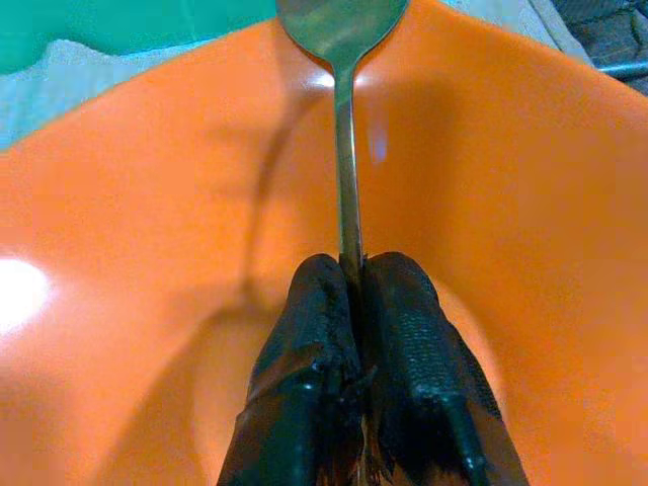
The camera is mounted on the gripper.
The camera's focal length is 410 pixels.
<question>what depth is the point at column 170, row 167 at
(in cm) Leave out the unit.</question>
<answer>13.3</answer>
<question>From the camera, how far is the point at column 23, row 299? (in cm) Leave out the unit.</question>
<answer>11.3</answer>
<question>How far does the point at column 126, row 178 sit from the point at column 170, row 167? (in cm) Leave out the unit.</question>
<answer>1.4</answer>
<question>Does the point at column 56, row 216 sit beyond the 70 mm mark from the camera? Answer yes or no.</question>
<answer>yes</answer>
